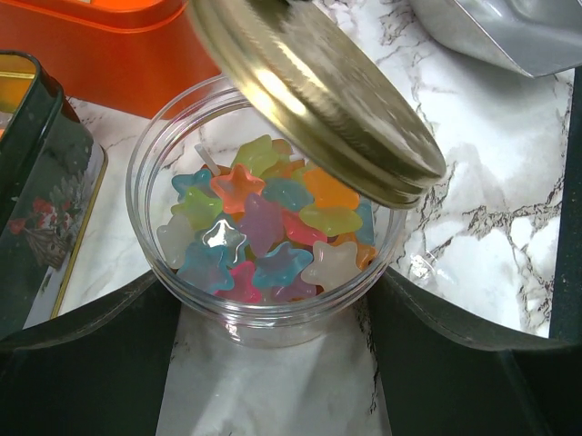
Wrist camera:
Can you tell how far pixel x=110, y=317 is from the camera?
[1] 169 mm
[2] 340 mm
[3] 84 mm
3
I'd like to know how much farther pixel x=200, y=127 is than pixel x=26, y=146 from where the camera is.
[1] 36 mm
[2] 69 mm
2
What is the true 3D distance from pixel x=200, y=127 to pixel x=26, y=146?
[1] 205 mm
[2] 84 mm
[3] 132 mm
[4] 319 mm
2
